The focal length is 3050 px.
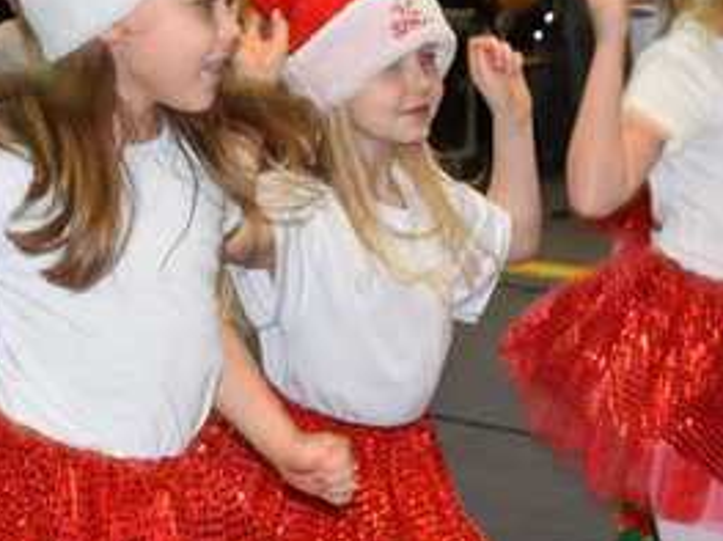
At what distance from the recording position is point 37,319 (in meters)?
3.59

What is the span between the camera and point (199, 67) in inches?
142

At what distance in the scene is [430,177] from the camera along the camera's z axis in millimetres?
4074

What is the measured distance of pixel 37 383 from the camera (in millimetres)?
3604

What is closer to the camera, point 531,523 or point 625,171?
point 625,171

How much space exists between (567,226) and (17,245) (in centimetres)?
816

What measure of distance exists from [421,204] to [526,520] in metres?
2.83

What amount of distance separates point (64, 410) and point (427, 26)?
0.89 metres

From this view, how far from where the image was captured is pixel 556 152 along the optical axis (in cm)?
1305

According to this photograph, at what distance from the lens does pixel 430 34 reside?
419cm

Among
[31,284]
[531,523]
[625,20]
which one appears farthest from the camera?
[531,523]

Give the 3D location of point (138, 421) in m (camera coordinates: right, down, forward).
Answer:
(-0.26, 0.18, 3.61)

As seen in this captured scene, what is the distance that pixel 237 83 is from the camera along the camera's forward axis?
3959 mm

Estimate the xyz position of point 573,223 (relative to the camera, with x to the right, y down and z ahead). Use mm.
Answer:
(811, -179, 11669)

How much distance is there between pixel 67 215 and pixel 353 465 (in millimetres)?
447

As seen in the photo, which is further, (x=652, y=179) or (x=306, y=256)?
(x=652, y=179)

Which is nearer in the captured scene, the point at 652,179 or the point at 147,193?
the point at 147,193

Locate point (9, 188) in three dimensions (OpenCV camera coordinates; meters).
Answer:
(-0.41, -0.10, 3.54)

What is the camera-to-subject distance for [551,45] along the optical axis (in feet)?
42.6

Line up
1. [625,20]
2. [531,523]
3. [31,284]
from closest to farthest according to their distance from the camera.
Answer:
[31,284]
[625,20]
[531,523]

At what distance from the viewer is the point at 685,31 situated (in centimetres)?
476

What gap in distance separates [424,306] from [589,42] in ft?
28.3

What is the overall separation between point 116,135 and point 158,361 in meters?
0.27
